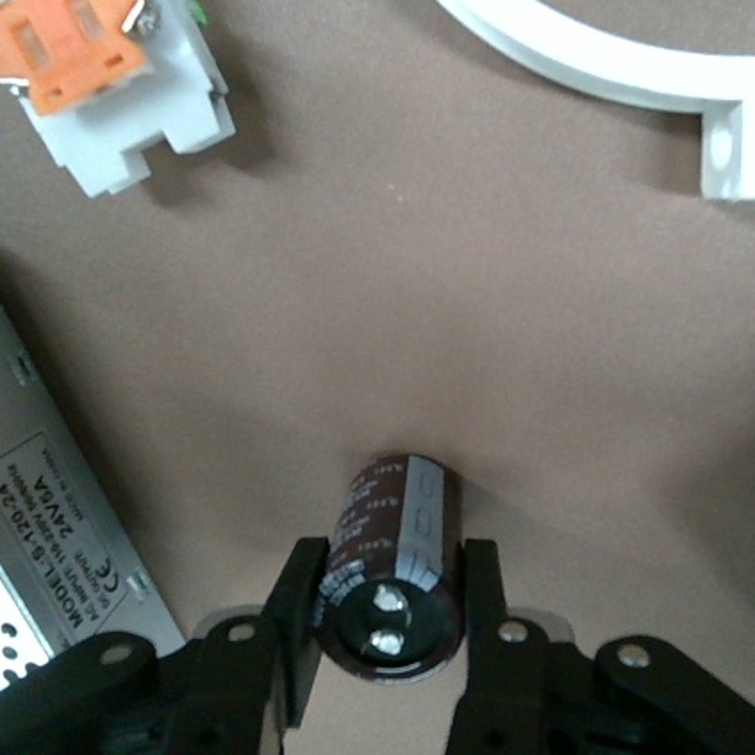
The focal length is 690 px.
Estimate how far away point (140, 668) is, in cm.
10.7
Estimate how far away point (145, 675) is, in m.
0.11
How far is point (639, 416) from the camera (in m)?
0.16
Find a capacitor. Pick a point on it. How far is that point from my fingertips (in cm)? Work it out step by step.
Where the fingertips would meet: pixel (394, 604), depth ≈ 16.4 cm
Capacitor: pixel (389, 573), depth ≈ 12.9 cm
Ahead = object depth - fingertip depth = 12.9 - 16.4 = -3.5 cm
Right of the fingertips ≈ 0.1 cm
Down from the fingertips ≈ -1.9 cm
Total distance = √(ahead² + right² + down²) = √((-3.5)² + 0.1² + (-1.9)²) = 4.0 cm
